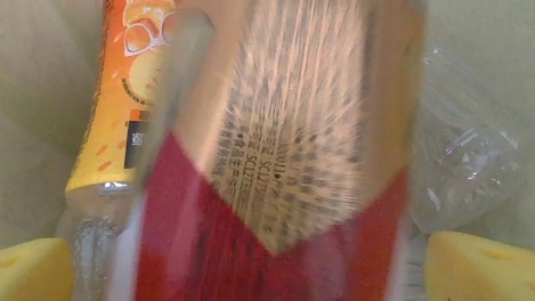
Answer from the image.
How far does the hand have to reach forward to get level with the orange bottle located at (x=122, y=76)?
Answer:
The gripper's remaining advance to be level with the orange bottle located at (x=122, y=76) is 0.102 meters.
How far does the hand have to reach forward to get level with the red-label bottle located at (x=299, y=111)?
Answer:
The gripper's remaining advance to be level with the red-label bottle located at (x=299, y=111) is 0.011 meters.
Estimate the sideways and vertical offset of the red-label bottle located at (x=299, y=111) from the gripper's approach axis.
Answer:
Aligning the claw with the red-label bottle located at (x=299, y=111) in the gripper's frame takes 0.010 meters to the right and 0.029 meters up.
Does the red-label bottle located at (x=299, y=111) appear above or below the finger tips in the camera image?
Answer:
In the camera image, the red-label bottle located at (x=299, y=111) is above the finger tips.
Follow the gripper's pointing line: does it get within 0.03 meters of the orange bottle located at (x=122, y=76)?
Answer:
no
